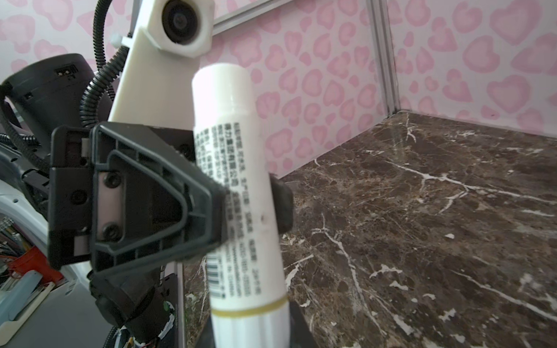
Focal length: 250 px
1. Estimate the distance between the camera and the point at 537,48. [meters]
Maybe 0.480 meters.
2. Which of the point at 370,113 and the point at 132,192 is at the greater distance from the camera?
The point at 370,113 sits farther back.
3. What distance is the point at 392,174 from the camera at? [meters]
Maybe 0.549 meters.
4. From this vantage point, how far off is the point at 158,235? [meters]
Estimated at 0.085 meters.
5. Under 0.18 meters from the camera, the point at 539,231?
No
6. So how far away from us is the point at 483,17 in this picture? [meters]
Around 0.525 meters.
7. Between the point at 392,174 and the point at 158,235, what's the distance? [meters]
Somewhere around 0.540 meters.
